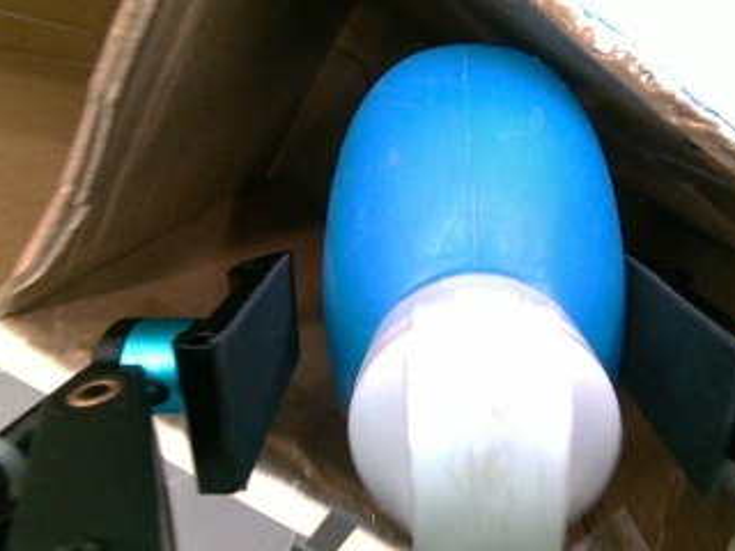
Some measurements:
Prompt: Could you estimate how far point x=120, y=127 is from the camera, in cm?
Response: Somewhere near 8.4 cm.

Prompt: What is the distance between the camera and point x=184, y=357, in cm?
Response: Roughly 7.0 cm from the viewpoint.

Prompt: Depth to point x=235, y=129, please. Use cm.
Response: 14.8 cm, roughly.

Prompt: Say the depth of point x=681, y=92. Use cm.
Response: Roughly 6.7 cm from the viewpoint.

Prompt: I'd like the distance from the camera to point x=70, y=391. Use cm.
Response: Estimated at 6.5 cm.

